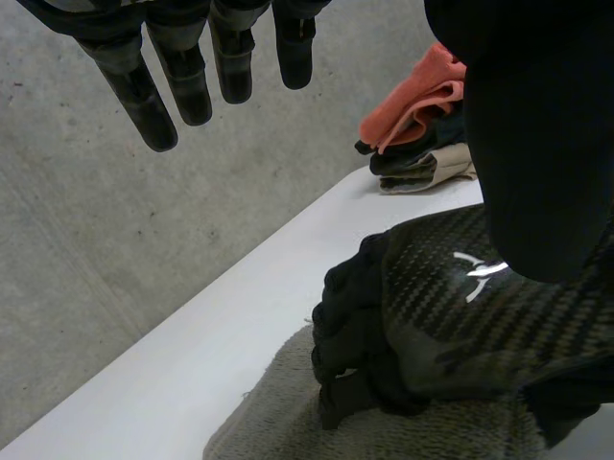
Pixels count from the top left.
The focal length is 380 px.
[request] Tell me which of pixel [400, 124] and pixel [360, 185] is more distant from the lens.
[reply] pixel [360, 185]
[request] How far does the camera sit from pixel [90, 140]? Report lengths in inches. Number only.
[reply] 23.8
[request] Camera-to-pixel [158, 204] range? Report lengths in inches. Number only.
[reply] 26.4
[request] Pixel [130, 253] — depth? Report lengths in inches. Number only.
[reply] 25.1
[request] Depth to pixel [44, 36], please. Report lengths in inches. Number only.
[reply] 22.4
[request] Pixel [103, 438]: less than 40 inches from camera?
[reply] yes
